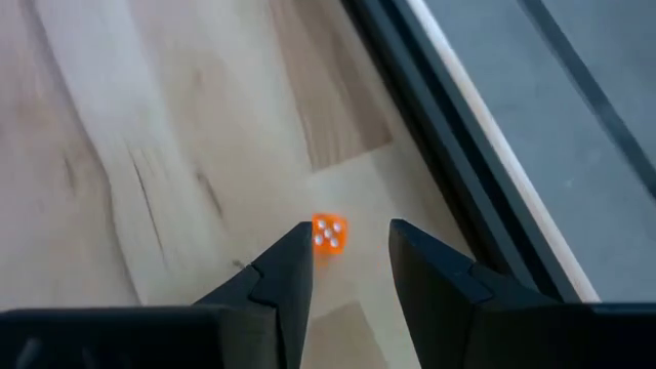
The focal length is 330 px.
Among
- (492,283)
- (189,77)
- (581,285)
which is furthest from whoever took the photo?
(189,77)

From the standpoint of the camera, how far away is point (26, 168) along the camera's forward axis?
133mm

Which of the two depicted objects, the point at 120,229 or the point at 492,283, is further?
the point at 120,229

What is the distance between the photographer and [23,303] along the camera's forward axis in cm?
12.1

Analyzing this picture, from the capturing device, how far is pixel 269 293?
0.204 feet

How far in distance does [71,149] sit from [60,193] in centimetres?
1.9

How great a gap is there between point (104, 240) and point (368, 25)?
0.471 ft

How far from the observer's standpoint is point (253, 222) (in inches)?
5.32

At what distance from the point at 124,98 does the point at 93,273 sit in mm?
73

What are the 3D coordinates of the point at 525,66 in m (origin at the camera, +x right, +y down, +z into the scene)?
(0.111, -0.065, 0.184)

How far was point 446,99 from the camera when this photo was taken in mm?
134

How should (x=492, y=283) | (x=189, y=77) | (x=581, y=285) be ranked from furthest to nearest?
1. (x=189, y=77)
2. (x=581, y=285)
3. (x=492, y=283)

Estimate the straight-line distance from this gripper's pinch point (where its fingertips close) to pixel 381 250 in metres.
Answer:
0.032

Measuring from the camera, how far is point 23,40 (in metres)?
0.146

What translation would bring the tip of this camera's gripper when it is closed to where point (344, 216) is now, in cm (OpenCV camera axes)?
(-0.3, -0.5, 3.0)

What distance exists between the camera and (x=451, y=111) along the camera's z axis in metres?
0.133

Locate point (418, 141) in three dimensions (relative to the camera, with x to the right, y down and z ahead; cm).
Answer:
(4.1, -1.8, 14.8)

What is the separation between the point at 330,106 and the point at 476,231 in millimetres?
81

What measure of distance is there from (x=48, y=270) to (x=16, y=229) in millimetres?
21

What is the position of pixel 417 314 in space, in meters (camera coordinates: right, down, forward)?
(0.023, 0.033, 0.083)

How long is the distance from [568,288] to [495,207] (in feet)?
0.125

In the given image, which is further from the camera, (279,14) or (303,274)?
(279,14)

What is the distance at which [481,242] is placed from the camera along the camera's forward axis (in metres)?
0.132

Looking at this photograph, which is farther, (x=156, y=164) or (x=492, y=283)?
(x=156, y=164)

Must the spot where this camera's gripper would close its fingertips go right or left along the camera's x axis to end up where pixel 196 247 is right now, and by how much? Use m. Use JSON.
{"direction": "left", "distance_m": 0.061}

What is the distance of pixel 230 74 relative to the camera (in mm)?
151

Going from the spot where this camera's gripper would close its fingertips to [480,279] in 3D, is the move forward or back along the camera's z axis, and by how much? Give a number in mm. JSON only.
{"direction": "back", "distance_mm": 43}
